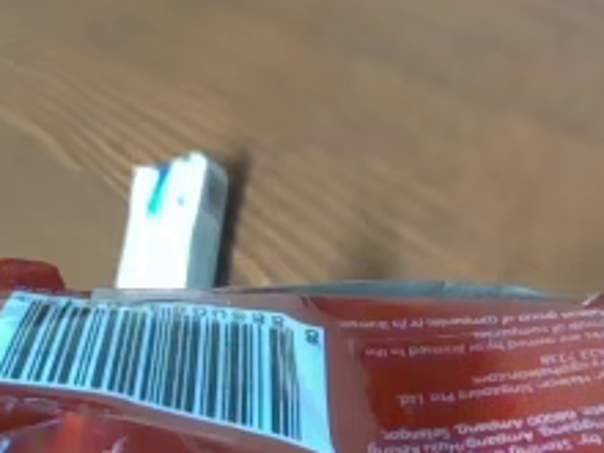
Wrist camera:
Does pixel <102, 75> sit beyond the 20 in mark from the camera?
yes
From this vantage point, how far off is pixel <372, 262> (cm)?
Close to 43.4 cm.
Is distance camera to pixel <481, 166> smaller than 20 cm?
no
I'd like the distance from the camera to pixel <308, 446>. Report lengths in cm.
About 7.0 cm from the camera.
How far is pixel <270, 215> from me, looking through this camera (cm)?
Around 48.7 cm.
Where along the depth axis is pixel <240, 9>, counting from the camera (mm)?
Close to 579 mm.
